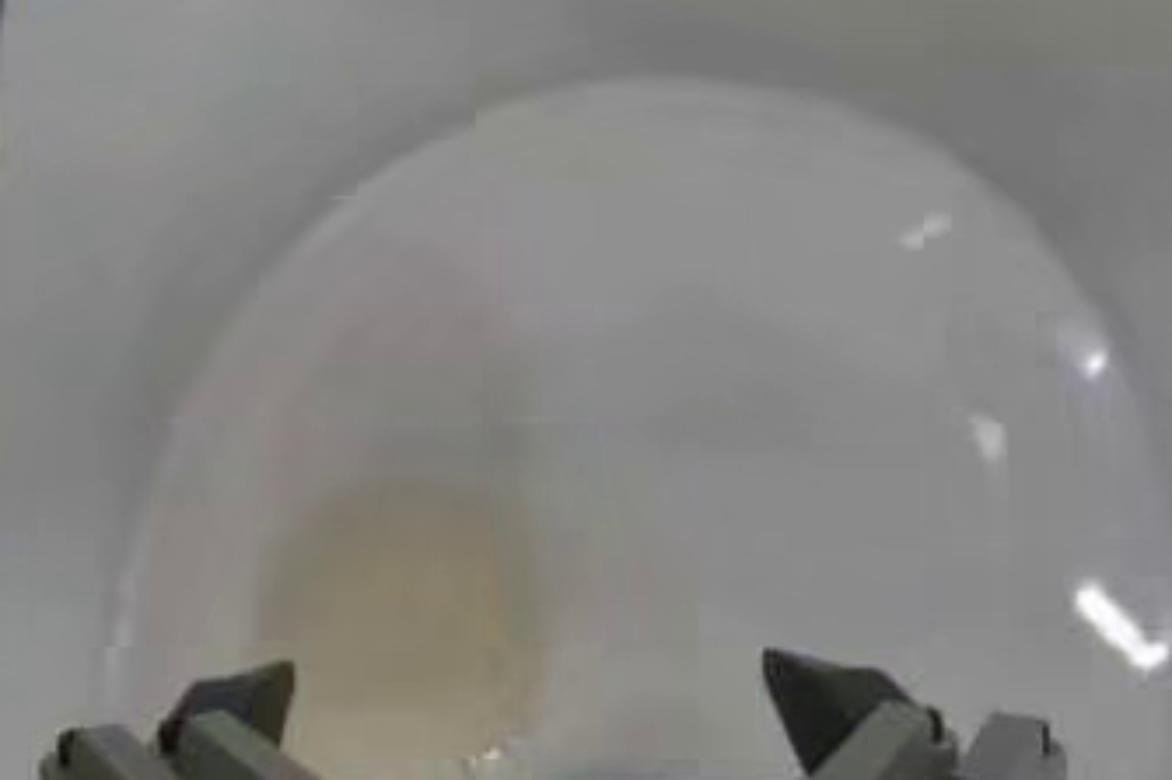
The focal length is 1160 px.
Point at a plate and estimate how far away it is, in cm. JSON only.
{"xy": [827, 379], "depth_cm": 34.8}
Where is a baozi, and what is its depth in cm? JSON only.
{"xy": [411, 610], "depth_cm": 33.3}
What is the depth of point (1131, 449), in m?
0.348
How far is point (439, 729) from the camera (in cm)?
33.7
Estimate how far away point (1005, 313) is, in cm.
34.4
